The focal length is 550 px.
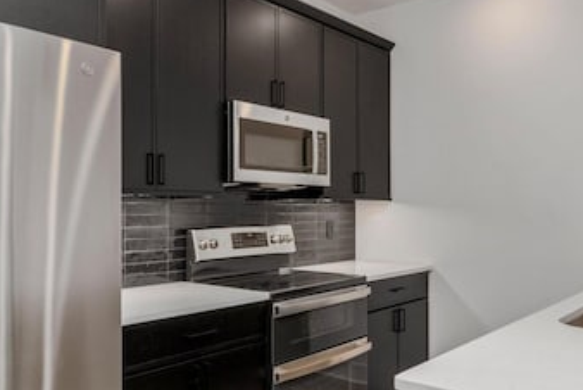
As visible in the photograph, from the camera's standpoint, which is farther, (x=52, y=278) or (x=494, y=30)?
(x=494, y=30)

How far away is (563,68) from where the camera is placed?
113 inches

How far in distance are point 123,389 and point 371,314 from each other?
1527mm

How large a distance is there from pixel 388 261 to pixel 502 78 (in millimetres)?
1362

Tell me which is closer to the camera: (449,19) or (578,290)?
(578,290)

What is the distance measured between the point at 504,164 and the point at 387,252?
99 centimetres

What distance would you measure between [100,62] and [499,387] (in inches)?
54.5

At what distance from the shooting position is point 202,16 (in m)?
2.51

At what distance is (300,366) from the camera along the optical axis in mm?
2499

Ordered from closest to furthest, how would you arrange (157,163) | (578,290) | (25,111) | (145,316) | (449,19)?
(25,111)
(145,316)
(157,163)
(578,290)
(449,19)

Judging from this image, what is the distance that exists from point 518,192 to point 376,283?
963 mm

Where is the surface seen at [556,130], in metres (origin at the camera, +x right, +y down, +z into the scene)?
(1.46, -0.35, 2.89)

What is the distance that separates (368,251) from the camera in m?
3.77

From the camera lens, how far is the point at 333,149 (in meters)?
3.23

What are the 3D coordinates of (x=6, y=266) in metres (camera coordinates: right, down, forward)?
(-0.71, 0.18, 1.44)

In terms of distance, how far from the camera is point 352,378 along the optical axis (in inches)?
112

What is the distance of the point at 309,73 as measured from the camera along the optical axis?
10.1ft

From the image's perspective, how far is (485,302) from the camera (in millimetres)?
3133

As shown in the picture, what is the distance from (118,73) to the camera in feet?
5.64

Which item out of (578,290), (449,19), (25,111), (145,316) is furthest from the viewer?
(449,19)

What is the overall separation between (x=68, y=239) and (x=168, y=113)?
0.93 m

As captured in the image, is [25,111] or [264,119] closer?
[25,111]

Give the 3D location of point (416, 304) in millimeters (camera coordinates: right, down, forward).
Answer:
(784, 682, 3325)
